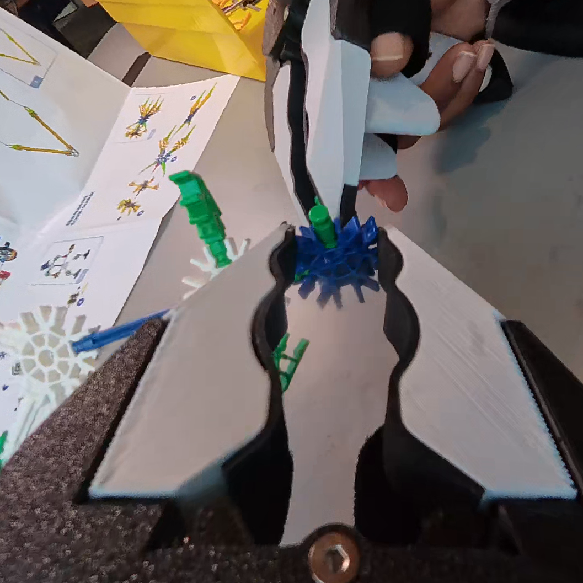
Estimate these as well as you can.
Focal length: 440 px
farther from camera (point (379, 519) vs point (577, 448)): point (379, 519)
point (241, 228) ↔ point (512, 127) distance: 18.1 centimeters
point (390, 268) camera range: 12.3 centimeters
3D dist point (241, 125) to point (379, 519): 32.0 centimeters
point (577, 448) / point (483, 338) distance: 2.7 centimeters
